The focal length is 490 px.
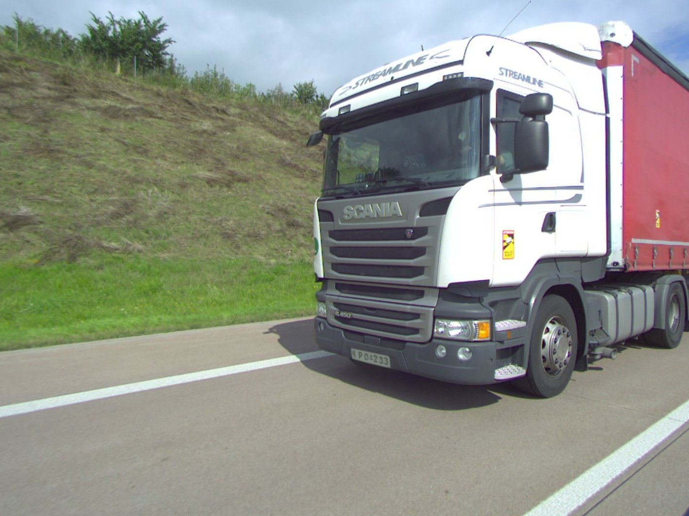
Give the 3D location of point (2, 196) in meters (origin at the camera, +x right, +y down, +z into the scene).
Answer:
(-8.95, -1.55, 12.50)

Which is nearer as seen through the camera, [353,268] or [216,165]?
[353,268]

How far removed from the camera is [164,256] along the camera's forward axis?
43.4 ft

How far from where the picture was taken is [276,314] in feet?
31.9

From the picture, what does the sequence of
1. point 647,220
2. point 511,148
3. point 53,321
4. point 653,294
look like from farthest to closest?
point 53,321 → point 653,294 → point 647,220 → point 511,148

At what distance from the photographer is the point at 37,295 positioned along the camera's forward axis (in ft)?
32.8

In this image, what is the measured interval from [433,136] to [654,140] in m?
2.86

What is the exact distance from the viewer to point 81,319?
29.0 ft

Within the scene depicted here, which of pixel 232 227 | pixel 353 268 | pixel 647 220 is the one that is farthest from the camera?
pixel 232 227

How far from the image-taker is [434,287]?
4803 millimetres

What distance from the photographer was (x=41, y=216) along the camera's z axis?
41.2ft

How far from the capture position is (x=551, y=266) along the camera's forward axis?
4868 mm

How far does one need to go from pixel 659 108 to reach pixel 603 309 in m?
3.01

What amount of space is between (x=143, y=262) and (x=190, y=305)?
2261 millimetres

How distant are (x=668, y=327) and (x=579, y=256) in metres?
3.01

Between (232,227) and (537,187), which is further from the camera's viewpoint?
(232,227)

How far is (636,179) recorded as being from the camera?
598cm

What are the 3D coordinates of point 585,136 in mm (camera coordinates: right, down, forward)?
(2640, -1281, 5326)

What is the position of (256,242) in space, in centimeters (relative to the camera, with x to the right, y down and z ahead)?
(-286, -49, 1577)

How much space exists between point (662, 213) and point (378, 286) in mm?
4217

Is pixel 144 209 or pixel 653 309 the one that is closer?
pixel 653 309

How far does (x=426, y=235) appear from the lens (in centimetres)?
488

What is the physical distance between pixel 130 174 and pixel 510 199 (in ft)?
47.7
